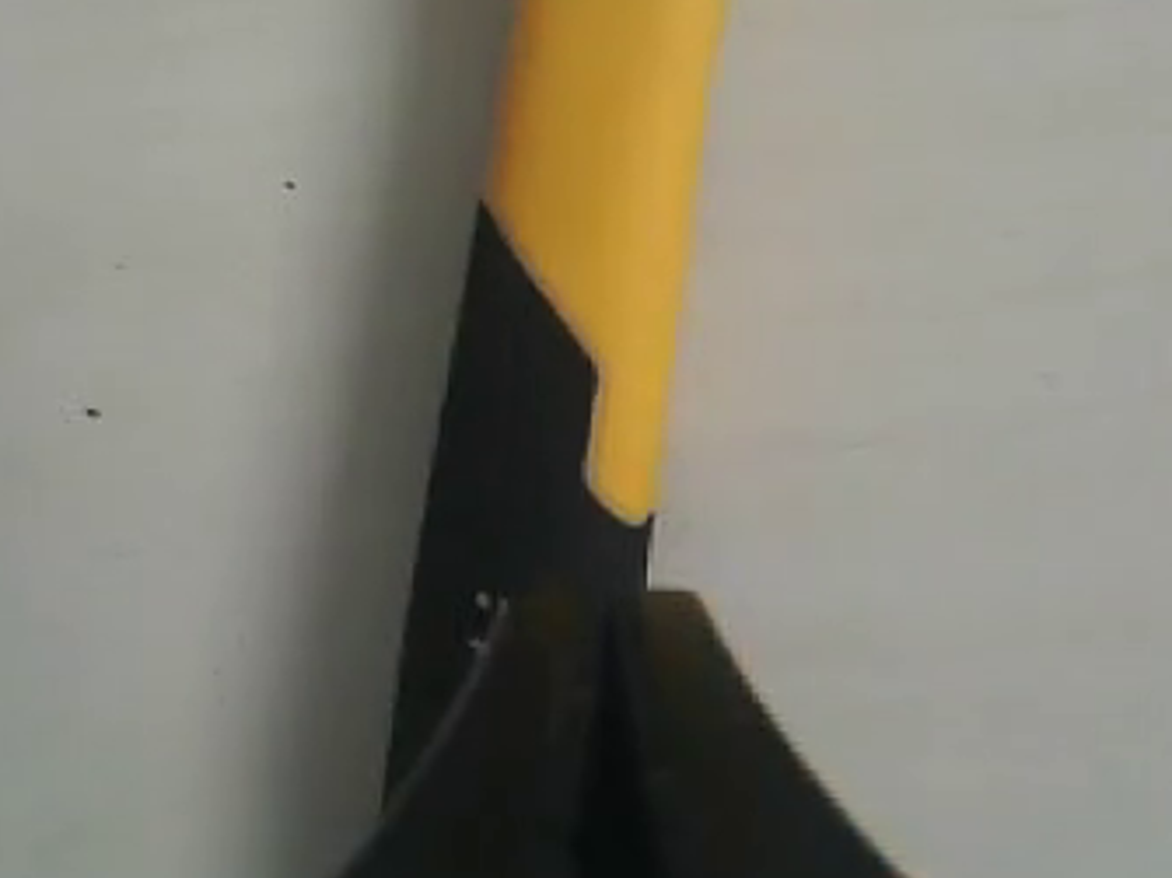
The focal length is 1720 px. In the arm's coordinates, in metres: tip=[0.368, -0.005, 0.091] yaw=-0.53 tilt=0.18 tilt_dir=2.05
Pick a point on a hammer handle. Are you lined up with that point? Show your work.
Hammer handle: at (558, 407)
Where the gripper would land: (718, 293)
Error right in the image ≈ -0.018 m
Error up in the image ≈ -0.009 m
Image right, in the arm's axes = (cos(yaw), sin(yaw)) = (cos(-0.53), sin(-0.53)) = (0.863, -0.506)
Image up, in the arm's axes = (-sin(yaw), cos(yaw)) = (0.506, 0.863)
Move = error right × image right + error up × image up = -0.018 × (0.863, -0.506) + (-0.009) × (0.506, 0.863) = (-0.020, 0.001) m
Target = tip + move = (0.368, -0.005) + (-0.020, 0.001) = (0.348, -0.004) m
Distance to move = √((-0.020)² + 0.001²) = 0.02002 m
Lined up (within 0.02 m)? 0.02002 ≥ 0.02, so no
